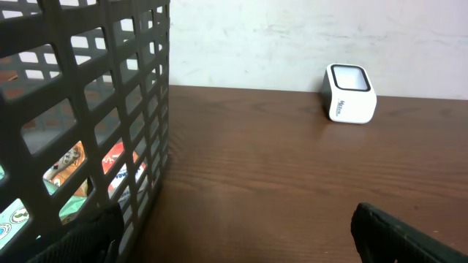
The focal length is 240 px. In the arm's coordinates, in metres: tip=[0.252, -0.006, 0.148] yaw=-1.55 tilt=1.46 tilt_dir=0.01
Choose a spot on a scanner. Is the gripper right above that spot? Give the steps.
Scanner: pixel (351, 93)
Spot straight below the gripper: below the image
Error right in the image ≈ 0.234 m
Error up in the image ≈ 0.370 m
Image right, in the arm's axes = (cos(yaw), sin(yaw)) = (cos(-1.55), sin(-1.55)) = (0.021, -1.000)
Image up, in the arm's axes = (-sin(yaw), cos(yaw)) = (1.000, 0.021)
Move = error right * image right + error up * image up = 0.234 * (0.021, -1.000) + 0.370 * (1.000, 0.021) = (0.375, -0.226) m
Goal = tip + move = (0.252, -0.006) + (0.375, -0.226) = (0.627, -0.232) m
Distance to move = sqrt(0.375^2 + (-0.226)^2) = 0.438 m
Lined up (within 0.02 m)? 0.438 >= 0.02, so no
